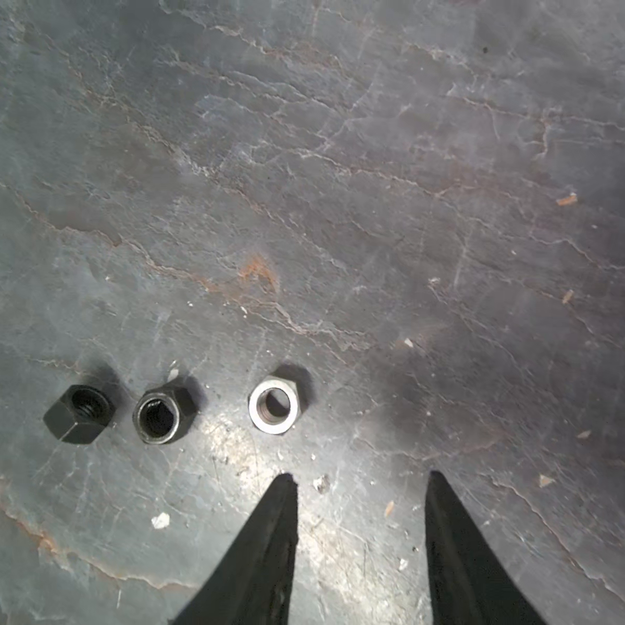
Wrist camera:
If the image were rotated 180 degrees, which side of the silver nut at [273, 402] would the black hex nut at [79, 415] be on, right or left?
right
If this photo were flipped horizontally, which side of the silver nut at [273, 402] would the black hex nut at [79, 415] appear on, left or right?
right
